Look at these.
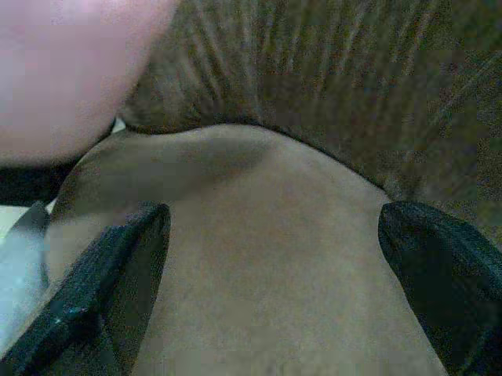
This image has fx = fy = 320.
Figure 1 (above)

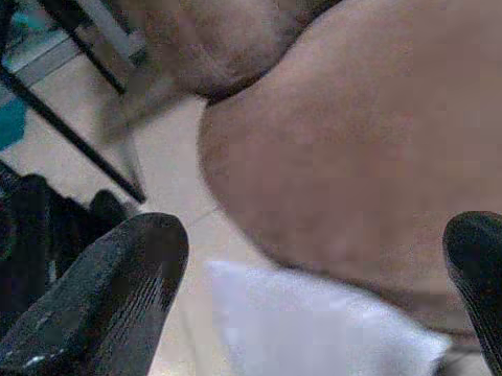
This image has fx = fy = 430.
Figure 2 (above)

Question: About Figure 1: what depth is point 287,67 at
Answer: 57.5 centimeters.

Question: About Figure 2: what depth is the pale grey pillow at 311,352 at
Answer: About 41.5 centimeters from the camera.

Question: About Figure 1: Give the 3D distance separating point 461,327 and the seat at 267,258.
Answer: Somewhere around 38.2 centimeters.

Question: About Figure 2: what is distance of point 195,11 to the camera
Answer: Estimated at 55.3 centimeters.

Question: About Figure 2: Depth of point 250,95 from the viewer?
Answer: 60.9 centimeters, roughly.

